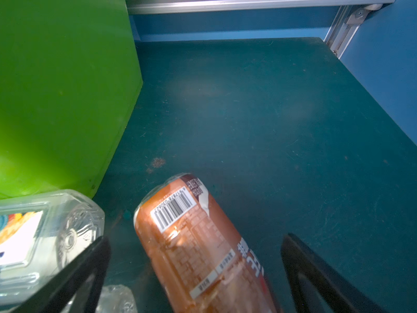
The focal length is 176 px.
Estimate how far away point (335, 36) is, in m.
0.355
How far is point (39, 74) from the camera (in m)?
0.108
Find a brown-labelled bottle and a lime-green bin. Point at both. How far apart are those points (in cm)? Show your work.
Brown-labelled bottle: at (191, 244), depth ≈ 9.9 cm
Lime-green bin: at (29, 95), depth ≈ 10.4 cm
Difference in the image plane ≈ 12.5 cm
Depth difference = 10.4 − 9.9 = 0.5 cm
Straight-line distance = √(difference in the image plane² + depth difference²) = √(12.5² + 0.5²) = 12.5 cm
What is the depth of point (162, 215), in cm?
10.7
